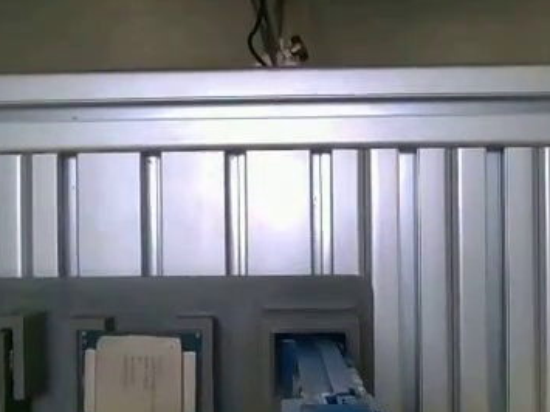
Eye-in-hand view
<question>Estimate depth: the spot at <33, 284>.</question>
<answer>280mm</answer>
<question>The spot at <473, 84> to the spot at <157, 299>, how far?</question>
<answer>175mm</answer>
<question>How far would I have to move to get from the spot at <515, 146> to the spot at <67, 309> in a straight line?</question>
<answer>219mm</answer>
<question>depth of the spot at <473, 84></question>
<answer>281mm</answer>
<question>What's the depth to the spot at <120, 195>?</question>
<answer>286mm</answer>
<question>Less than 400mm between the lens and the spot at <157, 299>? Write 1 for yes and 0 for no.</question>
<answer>1</answer>
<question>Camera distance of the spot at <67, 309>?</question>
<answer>279mm</answer>
